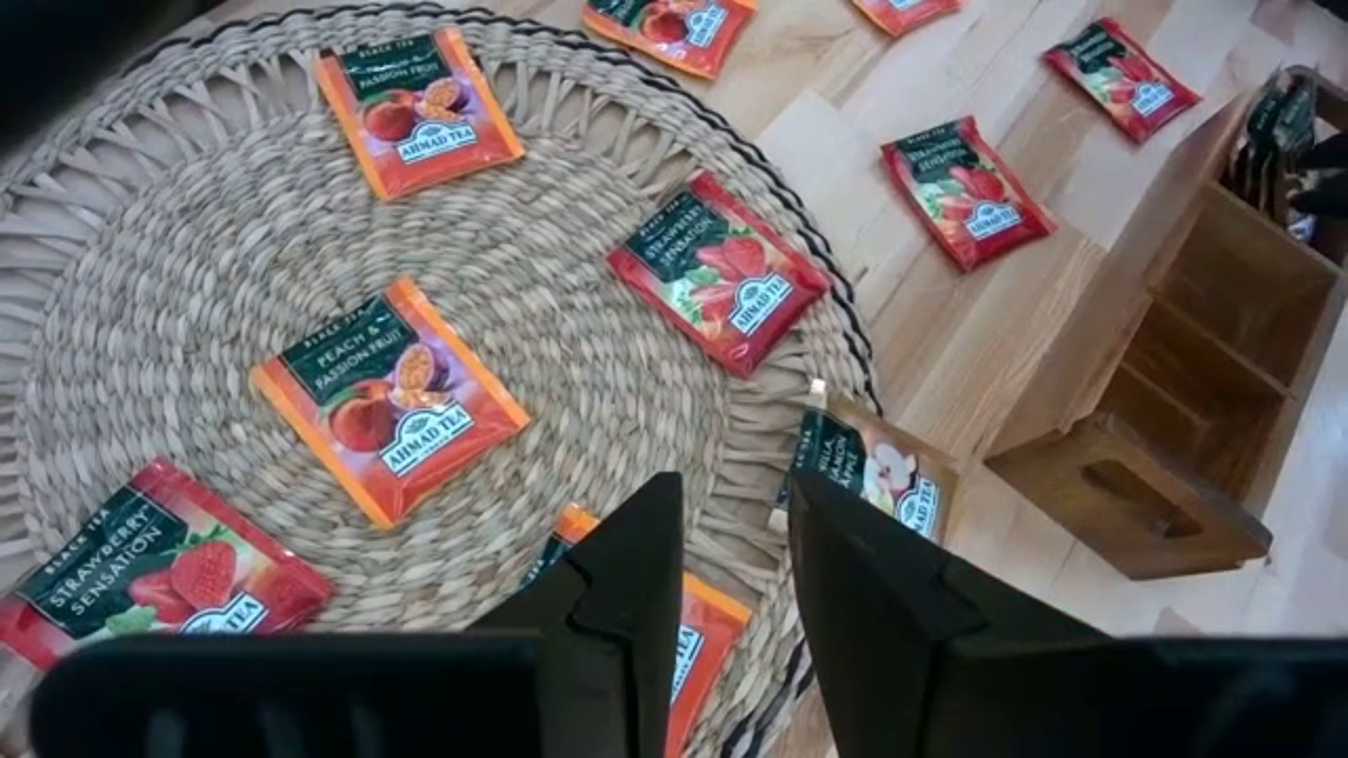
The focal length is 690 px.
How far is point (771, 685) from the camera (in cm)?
23.7
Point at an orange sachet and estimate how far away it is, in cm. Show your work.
Pixel: (428, 129)
Edge pixels: (350, 140), (481, 74)
Size in pixels = √((481 − 350)² + (140 − 74)²) = 147 px
Real size ≈ 6.5 cm
Distance from the camera = focal length × real size ÷ size in pixels = 690 × 6.5 ÷ 147 = 30.5 cm
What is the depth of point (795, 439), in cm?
27.2
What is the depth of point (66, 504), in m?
0.220
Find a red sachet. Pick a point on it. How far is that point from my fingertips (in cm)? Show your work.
Where the fingertips would meet: at (741, 505), depth ≈ 11.0 cm
Red sachet: at (980, 213), depth ≈ 33.0 cm
Ahead = object depth − fingertip depth = 33.0 − 11.0 = 22.0 cm
Right of the fingertips ≈ 13.7 cm
Down from the fingertips ≈ -10.3 cm
Distance = √(ahead² + right² + down²) = √(22.0² + 13.7² + (-10.3)²) = 27.9 cm
